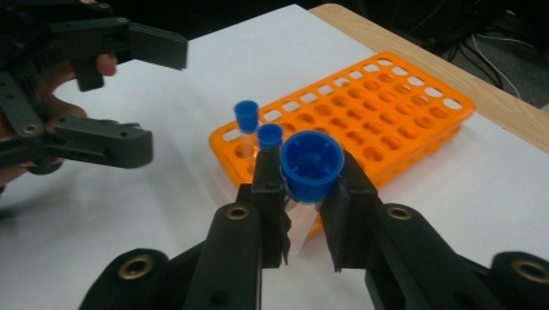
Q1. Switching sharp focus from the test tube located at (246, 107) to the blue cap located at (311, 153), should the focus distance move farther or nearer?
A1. Nearer.

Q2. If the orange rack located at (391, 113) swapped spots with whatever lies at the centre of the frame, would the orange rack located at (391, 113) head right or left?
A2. Left.

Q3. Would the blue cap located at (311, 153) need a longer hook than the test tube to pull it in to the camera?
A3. No.

